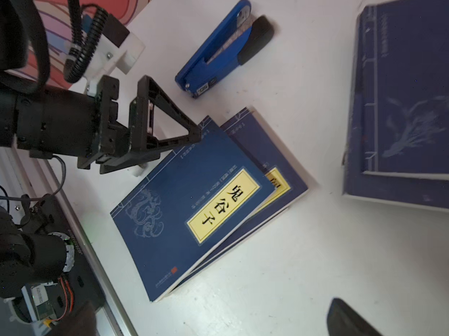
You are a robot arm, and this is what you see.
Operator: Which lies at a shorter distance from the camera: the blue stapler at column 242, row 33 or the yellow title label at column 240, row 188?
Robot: yellow title label
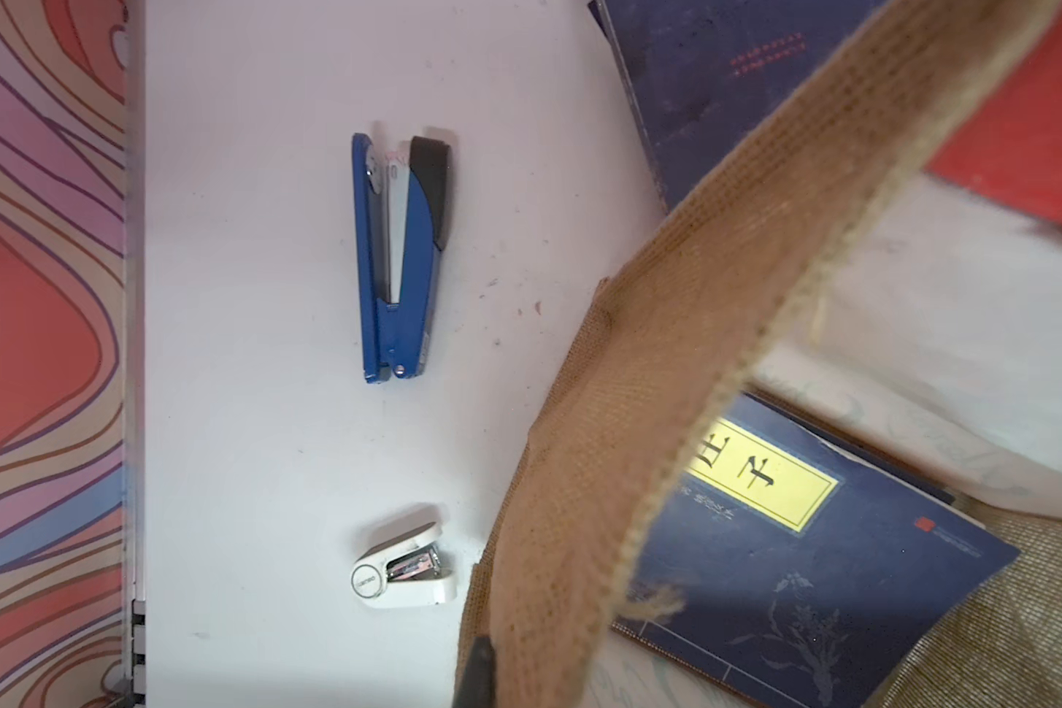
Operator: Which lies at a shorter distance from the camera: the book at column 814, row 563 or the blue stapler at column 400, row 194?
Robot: book
